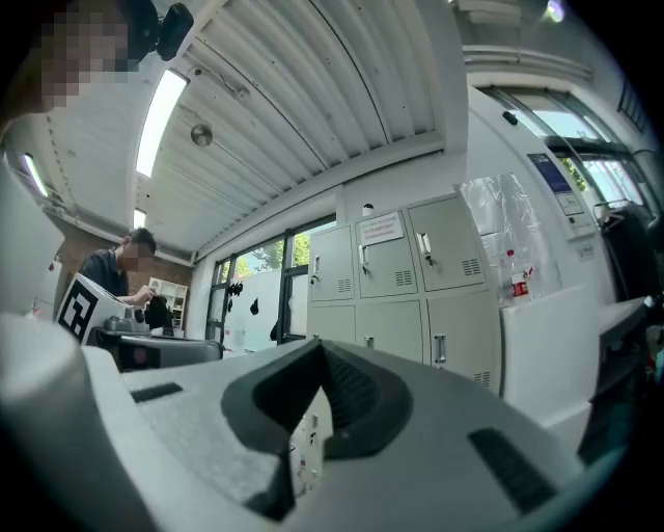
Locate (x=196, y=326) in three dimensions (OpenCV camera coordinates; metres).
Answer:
(-2.881, 1.383, 2.891)

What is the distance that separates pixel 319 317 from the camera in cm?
82.6

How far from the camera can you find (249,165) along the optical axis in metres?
1.532

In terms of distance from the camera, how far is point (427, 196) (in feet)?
3.595

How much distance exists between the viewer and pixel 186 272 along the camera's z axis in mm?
3585

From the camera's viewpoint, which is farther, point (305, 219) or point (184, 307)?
point (184, 307)

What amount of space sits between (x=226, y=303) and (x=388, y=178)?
3357mm

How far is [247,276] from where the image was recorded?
2.687 metres

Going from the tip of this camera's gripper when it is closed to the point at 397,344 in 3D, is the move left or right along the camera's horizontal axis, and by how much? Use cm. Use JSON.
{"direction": "right", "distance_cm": 32.1}

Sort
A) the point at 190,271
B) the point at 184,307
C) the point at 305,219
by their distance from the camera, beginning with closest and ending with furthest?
the point at 305,219 → the point at 184,307 → the point at 190,271

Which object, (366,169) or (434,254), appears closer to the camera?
(434,254)

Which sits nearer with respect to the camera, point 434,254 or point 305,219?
point 434,254

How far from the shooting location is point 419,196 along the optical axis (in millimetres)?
1137

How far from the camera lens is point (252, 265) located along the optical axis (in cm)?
272.1

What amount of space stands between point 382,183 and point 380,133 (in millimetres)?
508

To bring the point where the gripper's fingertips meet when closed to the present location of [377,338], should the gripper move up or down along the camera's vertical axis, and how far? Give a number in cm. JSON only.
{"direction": "down", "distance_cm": 26.5}

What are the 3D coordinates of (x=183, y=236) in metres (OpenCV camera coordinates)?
(-3.186, -0.680, 2.858)

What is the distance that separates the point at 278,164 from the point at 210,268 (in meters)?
3.196

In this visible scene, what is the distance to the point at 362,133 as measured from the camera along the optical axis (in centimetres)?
122.7

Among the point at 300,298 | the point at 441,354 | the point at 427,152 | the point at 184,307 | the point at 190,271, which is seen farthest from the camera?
the point at 190,271

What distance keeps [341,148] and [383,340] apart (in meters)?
1.722

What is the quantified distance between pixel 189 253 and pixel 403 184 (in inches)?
204.07

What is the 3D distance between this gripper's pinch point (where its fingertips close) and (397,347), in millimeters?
639

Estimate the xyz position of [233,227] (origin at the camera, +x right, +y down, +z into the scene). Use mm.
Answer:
(-1633, -719, 2625)

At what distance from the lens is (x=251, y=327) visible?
2.251 meters

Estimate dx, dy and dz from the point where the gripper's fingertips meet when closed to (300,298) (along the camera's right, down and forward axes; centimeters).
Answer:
(-26.5, 33.9, 175.0)

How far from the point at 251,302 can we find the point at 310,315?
6.335 feet
